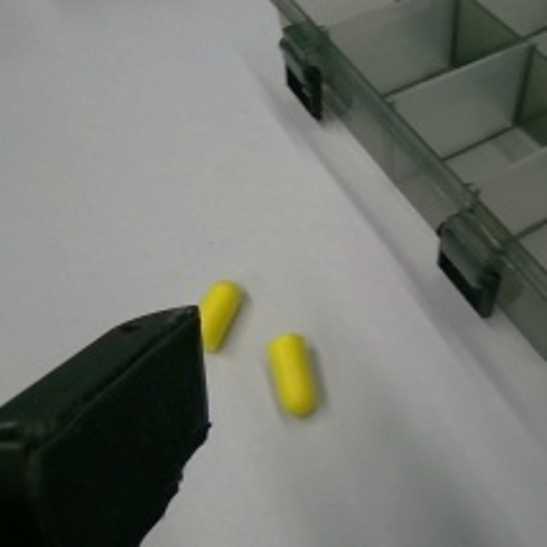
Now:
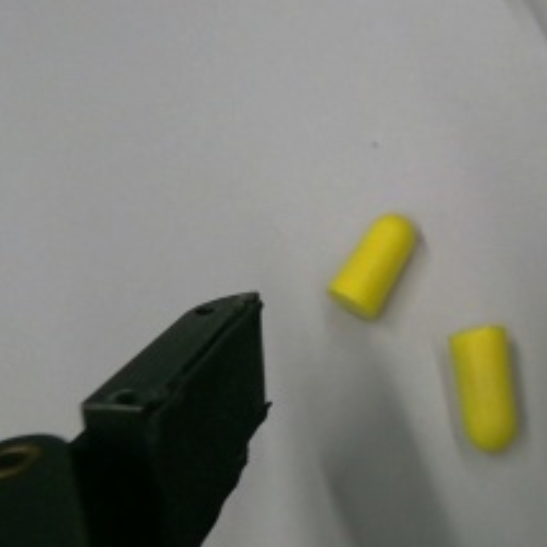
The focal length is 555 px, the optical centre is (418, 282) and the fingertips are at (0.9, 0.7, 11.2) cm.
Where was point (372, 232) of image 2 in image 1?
[208, 293]
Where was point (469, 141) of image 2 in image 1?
[274, 230]
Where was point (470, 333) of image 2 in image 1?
[276, 340]
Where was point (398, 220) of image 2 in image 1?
[225, 282]
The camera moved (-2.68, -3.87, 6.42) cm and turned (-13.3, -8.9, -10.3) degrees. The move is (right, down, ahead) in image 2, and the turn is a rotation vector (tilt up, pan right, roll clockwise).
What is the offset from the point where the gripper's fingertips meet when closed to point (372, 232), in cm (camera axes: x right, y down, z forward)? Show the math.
In image 1: (208, 293)
Lens distortion: small
Without the rotation = (208, 293) rotated by (13.3, 8.9, 10.3) degrees = (310, 135)
Shift in y = 135 - 232 = -97 px
Pixels from centre = 135 - 282 = -147 px
Depth = (focal length * move down - pixels from centre * move ahead) / shift = (555 * (-3.87) - (-147) * 6.42) / (-97) = (-2147.85 - (-943.74)) / (-97) = -1204.11 / (-97) = 12.4 cm
Right of the camera = (x - centre x) * depth / focal length = (372 - 418) * 12.4 / 555 = -1.0 cm
Down from the camera = (y - centre y) * depth / focal length = (232 - 282) * 12.4 / 555 = -1.1 cm
Offset = (right, down, depth) - fingertips = (-1.0, -1.1, 12.4) - (0.9, 0.7, 11.2) = (-1.9, -1.8, 1.2) cm
Would closing now pinch that exact spot? no
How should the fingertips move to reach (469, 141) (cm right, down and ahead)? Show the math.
In image 1: (274, 230)
Lens distortion: small
Without the rotation = (274, 230) rotated by (13.3, 8.9, 10.3) degrees = (381, 80)
Shift in x = 381 - 469 = -88 px
Pixels from centre = 381 - 418 = -37 px
Depth = (focal length * move right - pixels from centre * move ahead) / shift = (555 * (-2.68) - (-37) * 6.42) / (-88) = (-1487.4 - (-237.54)) / (-88) = -1249.86 / (-88) = 14.2 cm
Right of the camera = (x - centre x) * depth / focal length = (469 - 418) * 14.2 / 555 = 1.3 cm
Down from the camera = (y - centre y) * depth / focal length = (141 - 282) * 14.2 / 555 = -3.6 cm
Offset = (right, down, depth) - fingertips = (1.3, -3.6, 14.2) - (0.9, 0.7, 11.2) = (0.4, -4.3, 3.0) cm
Would closing now pinch that exact spot? no
